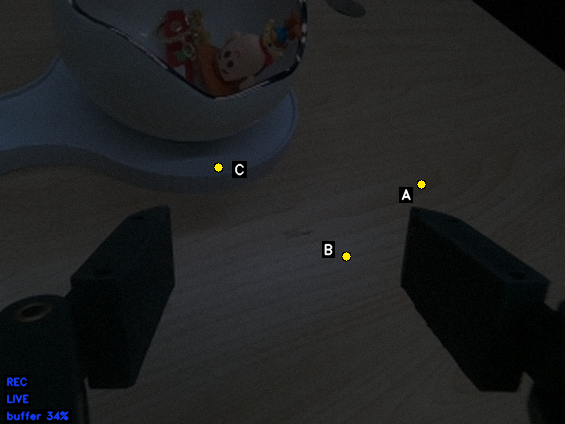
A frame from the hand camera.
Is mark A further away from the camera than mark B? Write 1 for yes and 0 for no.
1
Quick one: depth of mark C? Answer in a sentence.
In this image, the depth of mark C is roughly 227 millimetres.
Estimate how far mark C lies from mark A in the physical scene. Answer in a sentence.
In the real scene, mark A and mark C are separated by 156 millimetres, point to point.
